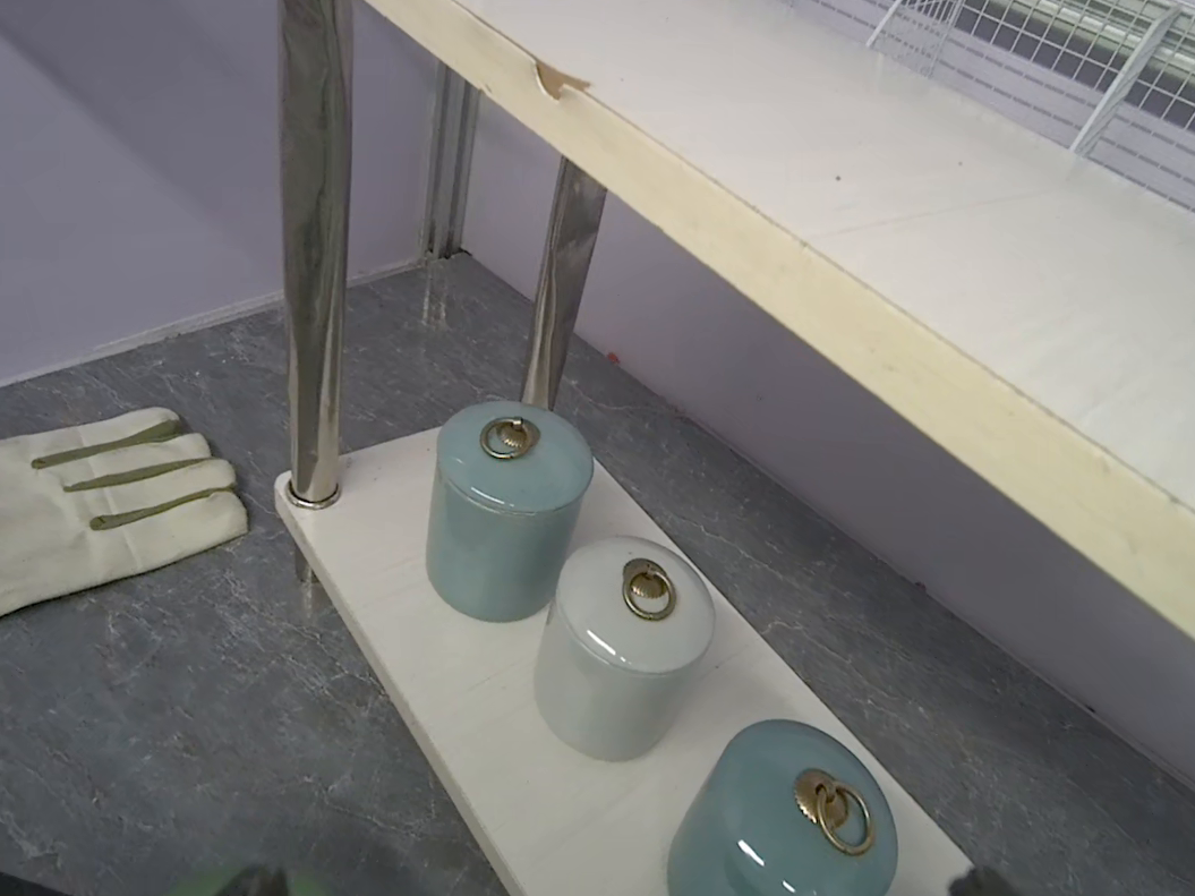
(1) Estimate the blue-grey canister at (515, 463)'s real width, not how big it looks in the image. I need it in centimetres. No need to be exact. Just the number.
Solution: 7
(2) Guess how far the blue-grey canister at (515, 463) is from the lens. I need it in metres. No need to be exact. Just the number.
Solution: 0.37
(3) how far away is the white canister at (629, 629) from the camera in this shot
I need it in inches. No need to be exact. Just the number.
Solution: 13
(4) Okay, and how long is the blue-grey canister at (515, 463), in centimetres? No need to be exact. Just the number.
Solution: 11
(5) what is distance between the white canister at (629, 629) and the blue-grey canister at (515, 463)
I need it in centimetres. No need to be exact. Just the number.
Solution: 10
